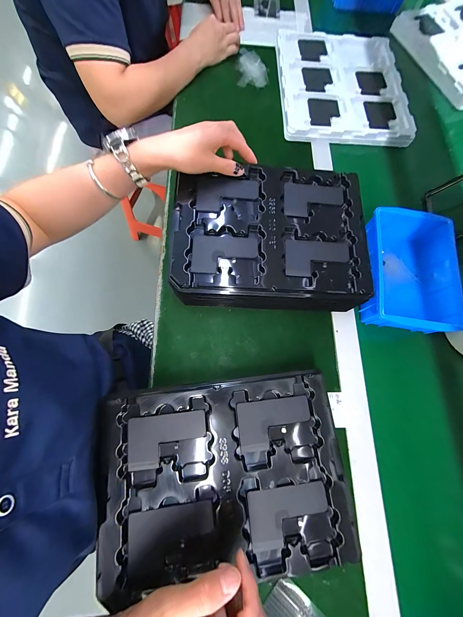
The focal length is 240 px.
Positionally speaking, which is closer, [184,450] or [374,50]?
[184,450]

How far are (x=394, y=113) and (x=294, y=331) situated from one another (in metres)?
0.555

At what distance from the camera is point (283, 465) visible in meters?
0.287

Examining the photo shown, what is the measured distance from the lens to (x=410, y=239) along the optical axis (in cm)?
42.9

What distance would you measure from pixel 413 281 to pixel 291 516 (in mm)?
422

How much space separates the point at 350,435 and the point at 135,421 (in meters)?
0.309

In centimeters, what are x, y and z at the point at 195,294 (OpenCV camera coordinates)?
(-5.2, -2.1, 34.7)

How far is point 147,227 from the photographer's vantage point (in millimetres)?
1116

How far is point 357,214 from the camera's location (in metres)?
0.364

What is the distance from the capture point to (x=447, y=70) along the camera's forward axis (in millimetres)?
550

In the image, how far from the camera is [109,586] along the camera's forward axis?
0.817ft

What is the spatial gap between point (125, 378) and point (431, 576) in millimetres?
561

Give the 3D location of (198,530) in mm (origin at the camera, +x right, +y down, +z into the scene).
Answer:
(-38, 255, 271)

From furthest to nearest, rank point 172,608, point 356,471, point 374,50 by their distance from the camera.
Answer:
point 374,50
point 356,471
point 172,608

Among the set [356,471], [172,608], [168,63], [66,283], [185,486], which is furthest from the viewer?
[66,283]

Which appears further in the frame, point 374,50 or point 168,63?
point 374,50

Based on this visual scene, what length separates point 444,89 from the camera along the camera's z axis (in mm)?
565

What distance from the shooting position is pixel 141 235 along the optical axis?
1224 mm

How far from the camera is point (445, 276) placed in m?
0.393

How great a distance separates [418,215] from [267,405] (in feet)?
1.321

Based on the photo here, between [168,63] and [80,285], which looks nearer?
[168,63]

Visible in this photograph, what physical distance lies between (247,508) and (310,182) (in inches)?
18.35

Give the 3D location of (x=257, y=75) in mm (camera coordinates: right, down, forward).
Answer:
(62, -553, 558)
